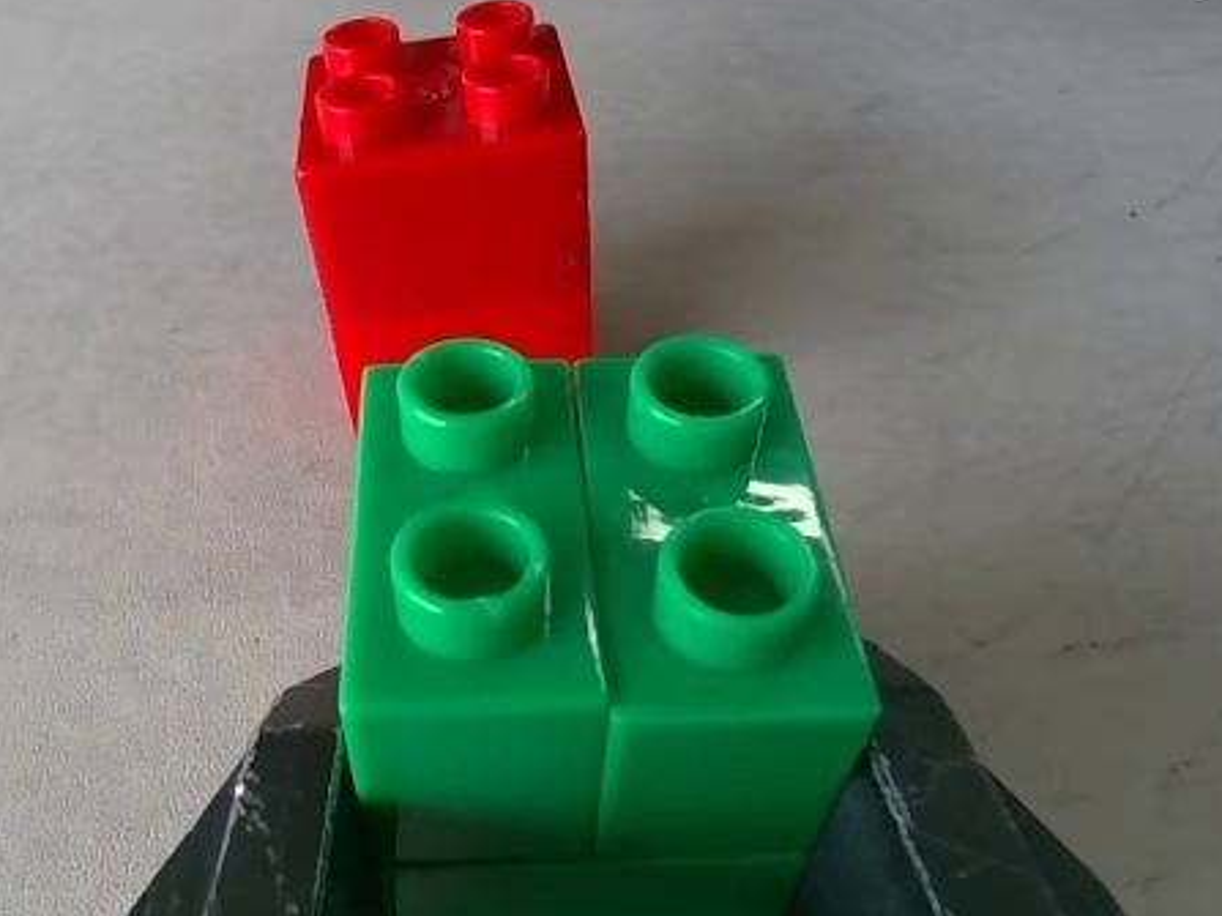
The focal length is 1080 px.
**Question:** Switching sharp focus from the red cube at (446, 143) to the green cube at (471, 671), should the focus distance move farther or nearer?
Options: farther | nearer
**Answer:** nearer

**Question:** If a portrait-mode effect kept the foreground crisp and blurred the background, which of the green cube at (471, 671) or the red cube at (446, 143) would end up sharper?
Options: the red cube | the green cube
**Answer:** the green cube

